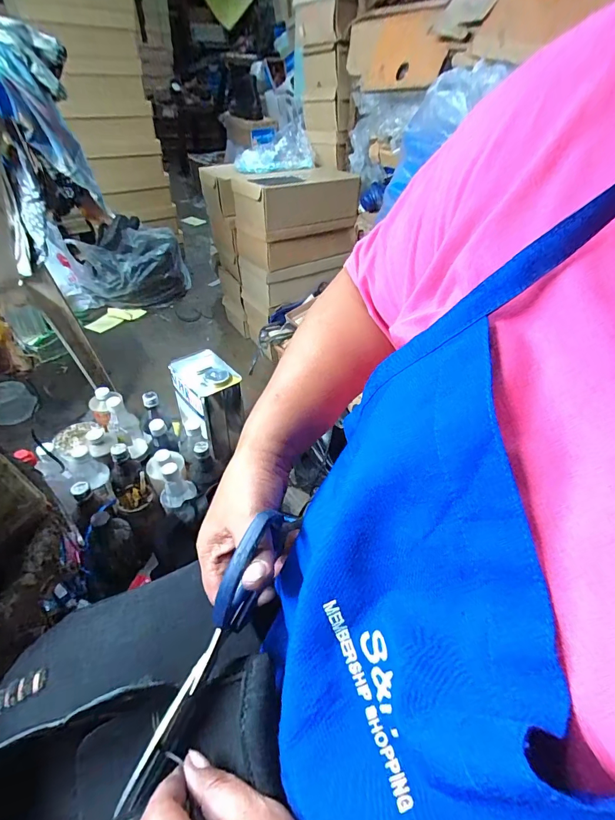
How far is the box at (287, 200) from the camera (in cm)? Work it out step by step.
Edges: (234, 206), (359, 198)
Real size across the line of sight ≈ 35.8 cm
Apparent size = √((359 − 234)² + (206 − 198)²) = 125 px
Focal length ≈ 400 px
Depth = focal length × real size ÷ apparent size = 400 × 35.8 ÷ 125 = 114.6 cm
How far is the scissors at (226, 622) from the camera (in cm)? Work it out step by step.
Edges: (281, 511), (116, 819)
Real size across the line of sight ≈ 23.1 cm
Apparent size = √((281 − 116)² + (819 − 511)²) = 349 px
Depth = focal length × real size ÷ apparent size = 400 × 23.1 ÷ 349 = 26.5 cm
